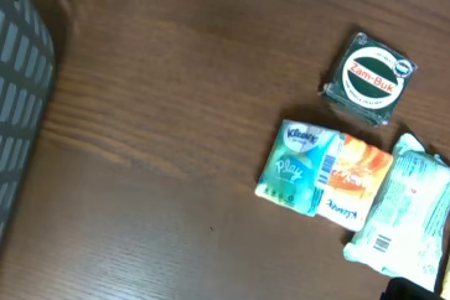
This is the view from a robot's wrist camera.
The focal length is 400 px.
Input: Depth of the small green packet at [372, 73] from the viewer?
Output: 0.360 m
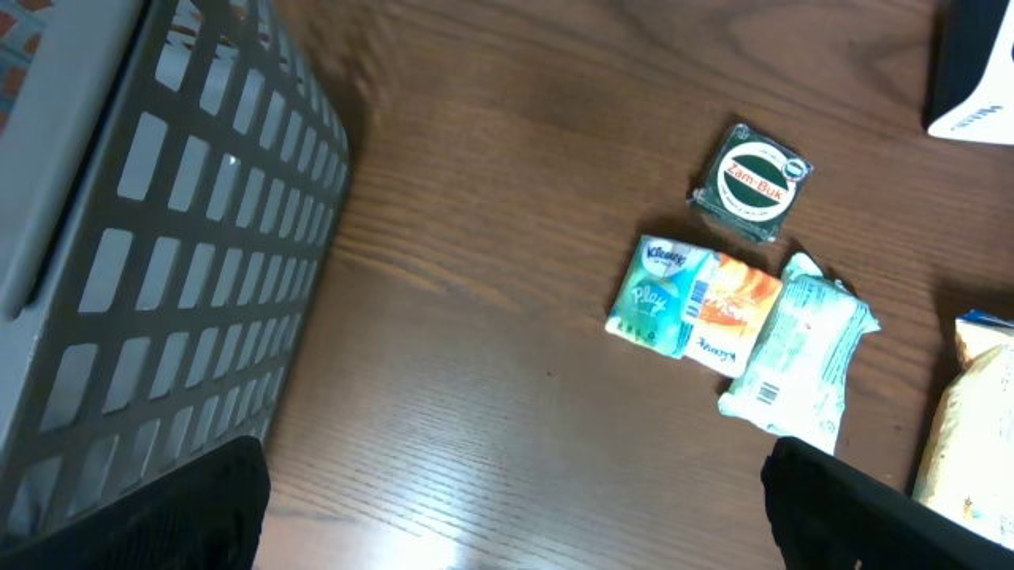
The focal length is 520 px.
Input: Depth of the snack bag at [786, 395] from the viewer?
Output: 0.347 m
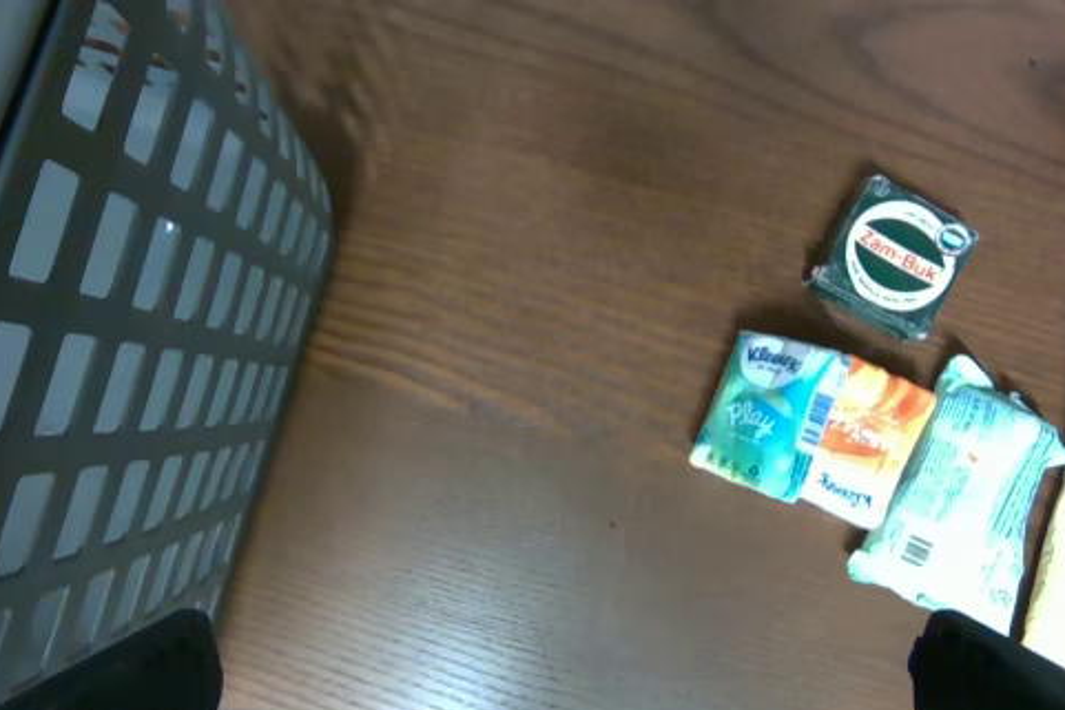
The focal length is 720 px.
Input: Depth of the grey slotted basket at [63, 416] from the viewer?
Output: 0.186 m
